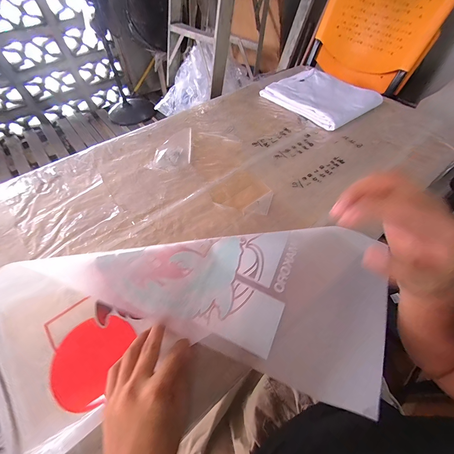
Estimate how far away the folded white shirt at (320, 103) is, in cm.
63.7
